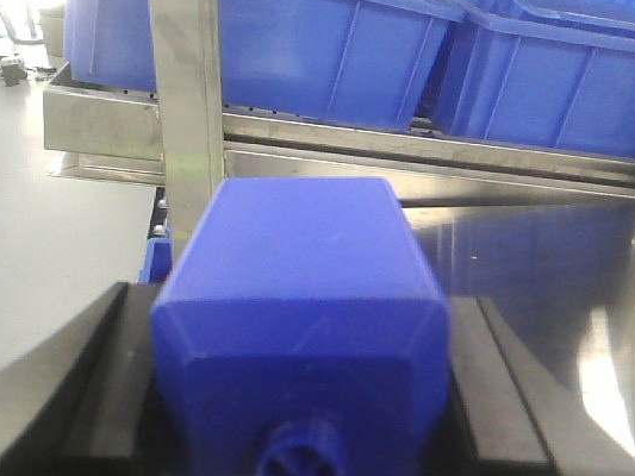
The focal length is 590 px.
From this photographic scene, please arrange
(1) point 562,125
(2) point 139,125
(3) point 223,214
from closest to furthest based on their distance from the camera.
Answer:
1. (3) point 223,214
2. (2) point 139,125
3. (1) point 562,125

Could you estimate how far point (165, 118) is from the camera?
0.586 meters

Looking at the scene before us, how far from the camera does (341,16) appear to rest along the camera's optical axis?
0.689 meters

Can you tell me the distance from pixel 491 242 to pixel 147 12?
445 millimetres

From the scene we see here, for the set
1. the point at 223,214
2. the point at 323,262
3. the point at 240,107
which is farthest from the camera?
the point at 240,107

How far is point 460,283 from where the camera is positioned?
56.7cm

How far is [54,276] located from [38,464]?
1924mm

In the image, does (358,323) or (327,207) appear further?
(327,207)

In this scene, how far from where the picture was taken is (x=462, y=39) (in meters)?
0.742

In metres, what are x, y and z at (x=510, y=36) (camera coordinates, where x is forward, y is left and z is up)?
(0.694, -0.226, 0.237)

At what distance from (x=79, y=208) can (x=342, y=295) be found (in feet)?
7.564

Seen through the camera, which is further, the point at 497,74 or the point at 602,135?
the point at 602,135

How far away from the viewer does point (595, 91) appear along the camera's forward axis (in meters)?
0.754

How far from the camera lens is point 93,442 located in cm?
7.5

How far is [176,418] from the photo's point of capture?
0.271 feet

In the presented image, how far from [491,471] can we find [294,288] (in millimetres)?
32

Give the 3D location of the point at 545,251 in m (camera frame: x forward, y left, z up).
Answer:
(0.631, -0.236, -0.013)

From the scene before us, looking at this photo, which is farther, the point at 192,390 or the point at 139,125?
the point at 139,125

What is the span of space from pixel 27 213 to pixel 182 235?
177.9cm

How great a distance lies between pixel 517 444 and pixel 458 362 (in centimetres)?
1.8

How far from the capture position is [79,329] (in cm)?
9.3

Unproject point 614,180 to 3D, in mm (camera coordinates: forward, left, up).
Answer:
(785, -382, 76)

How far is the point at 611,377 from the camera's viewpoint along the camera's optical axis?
469mm
